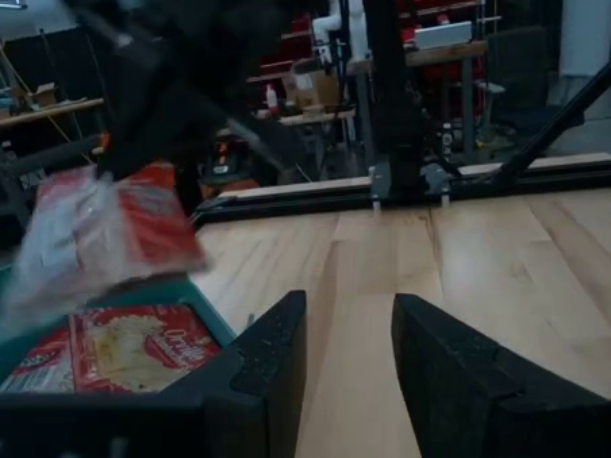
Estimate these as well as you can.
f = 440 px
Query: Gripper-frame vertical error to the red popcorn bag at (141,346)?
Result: You'd move 11.1 centimetres down.
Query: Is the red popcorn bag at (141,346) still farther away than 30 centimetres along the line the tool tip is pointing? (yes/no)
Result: No.
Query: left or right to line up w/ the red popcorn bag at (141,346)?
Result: Left, as far as I can tell.
